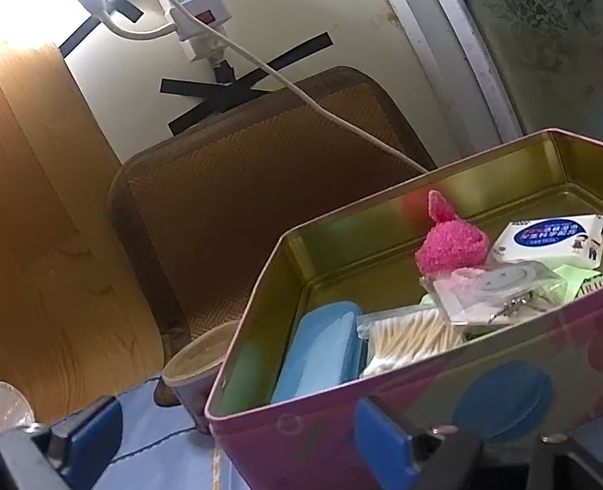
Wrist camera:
what is distance of pixel <227, 109> to the camera
Answer: Around 58.4 cm.
Distance of pixel <250, 417> from the lens?
Answer: Pixel <250, 417> sits about 22.4 cm away.
What's the z-distance of pixel <382, 149> from the camera?
Answer: Roughly 55.5 cm.
I need to know which of pixel <500, 275> and pixel <130, 239> is farther from the camera.
Answer: It's pixel <130, 239>.
Pixel <43, 145> — depth?
Answer: About 54.5 cm from the camera.
